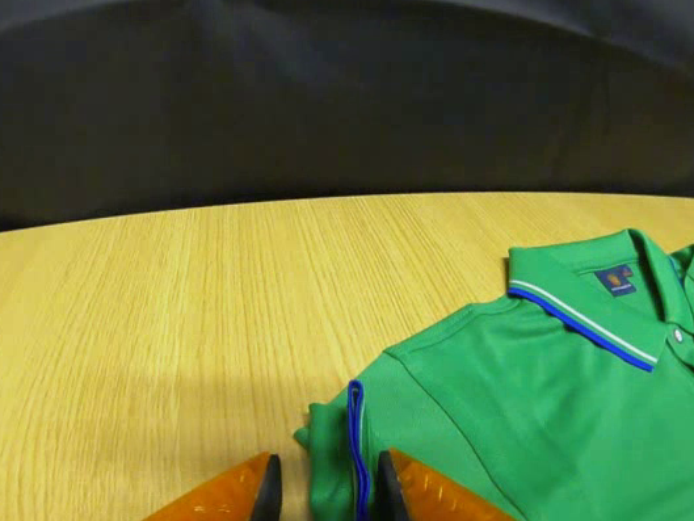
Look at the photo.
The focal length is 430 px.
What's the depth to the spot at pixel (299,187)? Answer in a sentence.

Seen from the camera, the spot at pixel (299,187) lies at a depth of 0.309 meters.

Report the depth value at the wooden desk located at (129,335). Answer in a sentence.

The wooden desk located at (129,335) lies at roughly 0.177 meters from the camera.

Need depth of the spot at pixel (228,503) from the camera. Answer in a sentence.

The z-distance from the camera to the spot at pixel (228,503) is 0.096 meters.

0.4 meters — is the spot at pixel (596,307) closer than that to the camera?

Yes.

